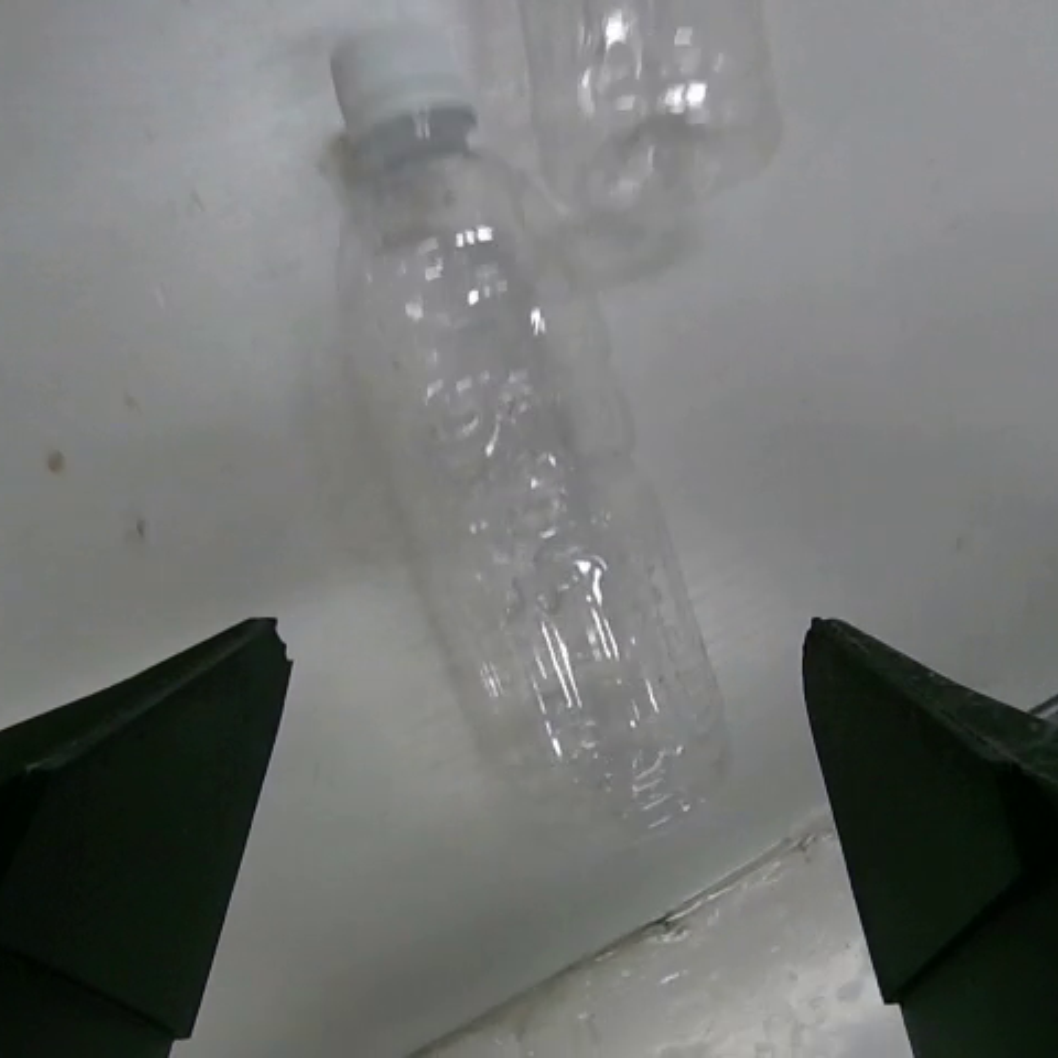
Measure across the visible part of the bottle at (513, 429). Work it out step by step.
True span ≈ 7.1 cm
Edges: (388, 471), (618, 395)
Span in the image = √((618 - 388)² + (471 - 395)²) = 242 px
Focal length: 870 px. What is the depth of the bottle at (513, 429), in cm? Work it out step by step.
Depth = focal length × true span / span in the image = 870 × 7.1 / 242 = 25.5 cm
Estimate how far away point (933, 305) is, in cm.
28.5
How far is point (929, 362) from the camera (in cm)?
28.7
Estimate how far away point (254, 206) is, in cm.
22.7
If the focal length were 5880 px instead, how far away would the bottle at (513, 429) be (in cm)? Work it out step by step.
Depth = focal length × true span / span in the image = 5880 × 7.1 / 242 = 172.5 cm
